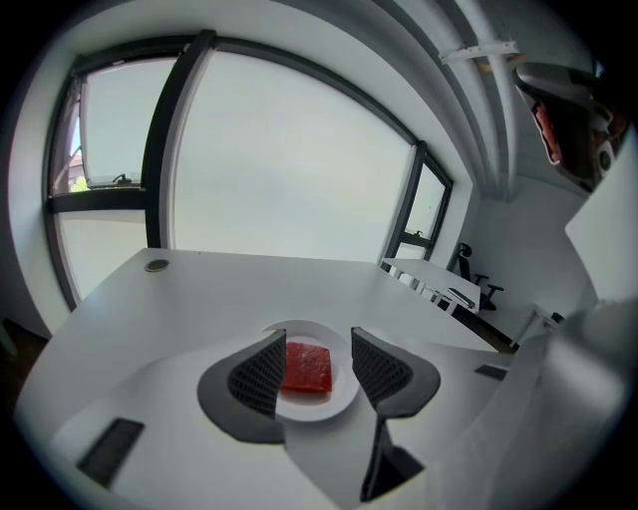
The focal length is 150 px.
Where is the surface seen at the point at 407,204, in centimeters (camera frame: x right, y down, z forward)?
(74.0, -44.7, 112.6)

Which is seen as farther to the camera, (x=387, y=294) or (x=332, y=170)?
(x=332, y=170)

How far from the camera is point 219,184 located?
590 mm

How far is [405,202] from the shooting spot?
1.14 meters

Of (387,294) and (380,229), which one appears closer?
(387,294)

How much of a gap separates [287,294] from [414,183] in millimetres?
1318

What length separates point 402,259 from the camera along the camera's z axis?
1.02 metres

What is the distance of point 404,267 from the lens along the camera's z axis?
83.2cm

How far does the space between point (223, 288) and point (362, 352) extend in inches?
12.43

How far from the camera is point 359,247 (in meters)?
1.18

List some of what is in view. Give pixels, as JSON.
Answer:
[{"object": "white plate", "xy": [322, 412]}]

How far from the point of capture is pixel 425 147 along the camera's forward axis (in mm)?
940

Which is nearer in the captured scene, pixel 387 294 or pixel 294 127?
pixel 387 294

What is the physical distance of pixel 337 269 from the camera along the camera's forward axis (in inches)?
21.13

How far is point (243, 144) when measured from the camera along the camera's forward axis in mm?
561

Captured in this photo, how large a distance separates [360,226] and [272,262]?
81.0cm

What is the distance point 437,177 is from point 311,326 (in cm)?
187.3

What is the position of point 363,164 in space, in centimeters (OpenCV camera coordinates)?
(29.1, -61.8, 88.6)
